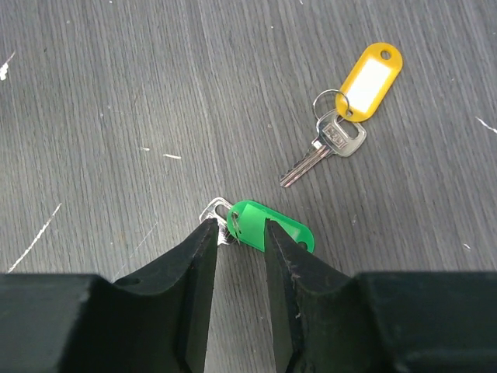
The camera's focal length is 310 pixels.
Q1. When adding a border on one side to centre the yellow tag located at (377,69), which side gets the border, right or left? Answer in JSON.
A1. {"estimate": "right"}

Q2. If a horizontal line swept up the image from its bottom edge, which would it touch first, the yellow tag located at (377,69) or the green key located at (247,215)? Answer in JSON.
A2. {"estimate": "the green key"}

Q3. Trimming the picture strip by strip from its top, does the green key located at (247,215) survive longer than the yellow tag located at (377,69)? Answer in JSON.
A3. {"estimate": "yes"}

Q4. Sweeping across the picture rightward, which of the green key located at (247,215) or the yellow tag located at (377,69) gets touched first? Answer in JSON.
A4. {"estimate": "the green key"}

